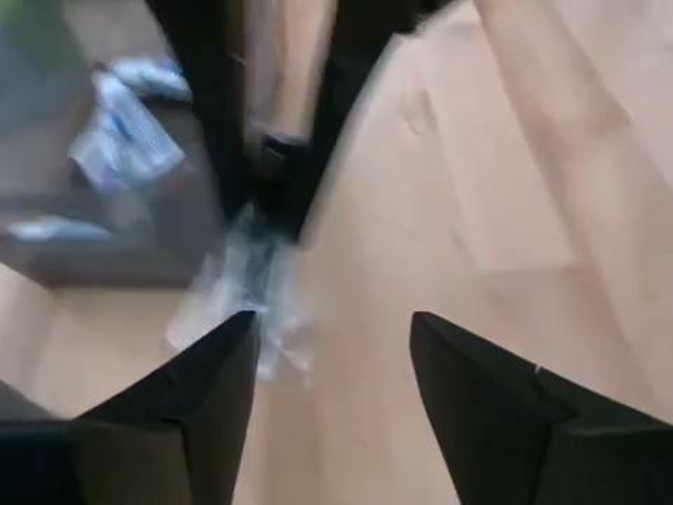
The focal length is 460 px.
Is it more than 30 centimetres from the camera to pixel (484, 320)? Return a boolean. -> False
From the camera's point of view, is pixel (386, 237) more than 40 centimetres away? Return a boolean. -> False
Is pixel (379, 453) further back in the scene than pixel (17, 379)? Return a boolean. -> False
Kindly provide the distance between pixel (386, 237) and pixel (17, 379). A rough figure will do. Write numbers in words. -> Eighteen centimetres.
Please tell me the depth of pixel (449, 183) as seen from the camera. A rough figure will do. Write numbers in words. -> Twenty-three centimetres.
From the camera's point of view, which is nearer: pixel (10, 466) or pixel (89, 282)? -> Pixel (10, 466).
Any idea how far pixel (449, 183) is from pixel (379, 453)? A rough figure will do. Write numbers in words. -> Thirteen centimetres.
I'm wondering how far pixel (484, 320) is from pixel (89, 282). A rough figure will do. Write numbers in words. -> Eighteen centimetres.
